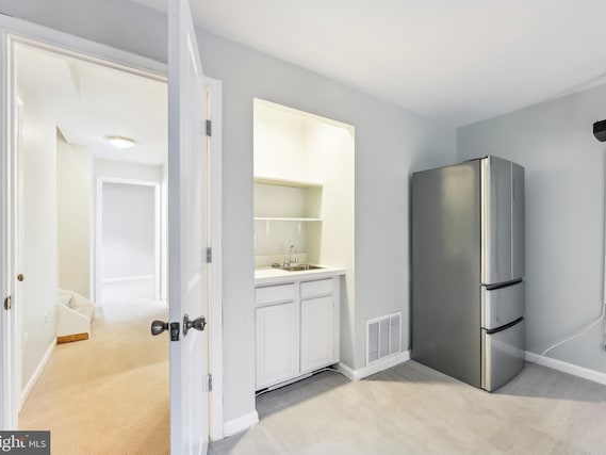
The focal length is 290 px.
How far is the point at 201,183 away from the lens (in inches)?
64.6

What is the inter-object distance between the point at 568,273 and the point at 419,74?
2218mm

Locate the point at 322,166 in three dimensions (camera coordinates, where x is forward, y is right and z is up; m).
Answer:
(2.84, 0.20, 0.60)

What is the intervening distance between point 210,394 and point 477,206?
2357mm

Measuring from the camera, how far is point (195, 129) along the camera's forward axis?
1.40m

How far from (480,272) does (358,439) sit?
1.53 m

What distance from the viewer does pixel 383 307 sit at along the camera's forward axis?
2.71m

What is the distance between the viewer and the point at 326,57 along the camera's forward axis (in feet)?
6.72

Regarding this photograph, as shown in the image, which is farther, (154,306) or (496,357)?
(154,306)

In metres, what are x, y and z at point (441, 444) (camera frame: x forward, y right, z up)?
(1.69, 0.83, -1.30)

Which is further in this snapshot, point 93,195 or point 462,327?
point 93,195

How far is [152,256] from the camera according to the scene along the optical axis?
7253 mm

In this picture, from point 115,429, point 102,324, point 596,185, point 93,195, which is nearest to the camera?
point 115,429

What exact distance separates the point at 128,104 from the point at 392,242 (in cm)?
293

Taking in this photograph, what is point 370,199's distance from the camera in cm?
261

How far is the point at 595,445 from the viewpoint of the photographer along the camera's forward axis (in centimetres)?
163

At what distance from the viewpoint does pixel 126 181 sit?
531 cm

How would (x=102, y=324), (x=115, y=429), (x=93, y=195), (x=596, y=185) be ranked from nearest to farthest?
(x=115, y=429), (x=596, y=185), (x=102, y=324), (x=93, y=195)

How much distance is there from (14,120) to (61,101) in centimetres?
202

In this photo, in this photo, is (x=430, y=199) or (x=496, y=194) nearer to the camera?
(x=496, y=194)

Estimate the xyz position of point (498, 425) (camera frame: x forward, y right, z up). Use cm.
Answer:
(183, 129, -130)

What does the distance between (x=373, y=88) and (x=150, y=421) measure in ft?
9.94

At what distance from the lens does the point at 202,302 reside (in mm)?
1638
